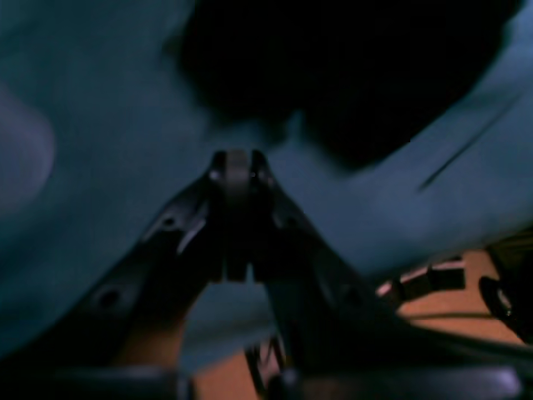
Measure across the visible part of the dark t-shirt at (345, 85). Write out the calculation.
Physical span: about 26.7 cm
Edge pixels: (194, 85), (473, 85)
Span in pixels = 473 - 194 = 279 px
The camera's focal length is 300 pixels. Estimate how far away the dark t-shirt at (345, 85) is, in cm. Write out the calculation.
Distance = focal length * physical span / span in pixels = 300 * 26.7 / 279 = 28.7 cm
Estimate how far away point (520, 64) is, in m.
0.300
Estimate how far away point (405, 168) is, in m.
0.262
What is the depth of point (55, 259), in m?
0.219
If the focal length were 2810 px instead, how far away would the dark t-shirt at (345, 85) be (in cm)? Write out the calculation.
Distance = focal length * physical span / span in pixels = 2810 * 26.7 / 279 = 268.9 cm
